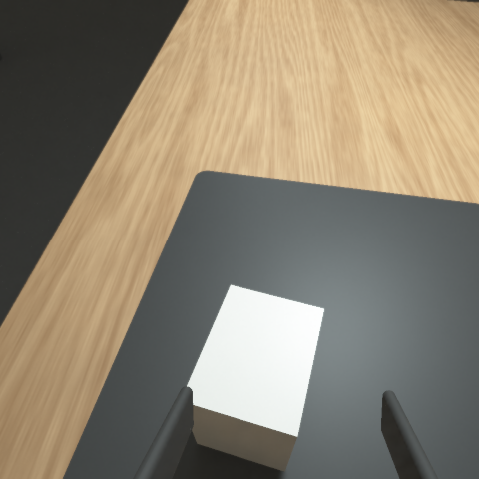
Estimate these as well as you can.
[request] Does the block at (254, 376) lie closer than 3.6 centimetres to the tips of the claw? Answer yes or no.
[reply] no
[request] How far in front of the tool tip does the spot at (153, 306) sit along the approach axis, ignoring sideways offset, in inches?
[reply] around 6.8 inches
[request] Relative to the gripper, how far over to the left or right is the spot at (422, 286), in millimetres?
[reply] 127 millimetres right
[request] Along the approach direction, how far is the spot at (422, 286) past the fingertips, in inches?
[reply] around 8.3 inches
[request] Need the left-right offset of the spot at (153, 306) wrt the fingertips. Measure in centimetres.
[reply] 11.5 centimetres left
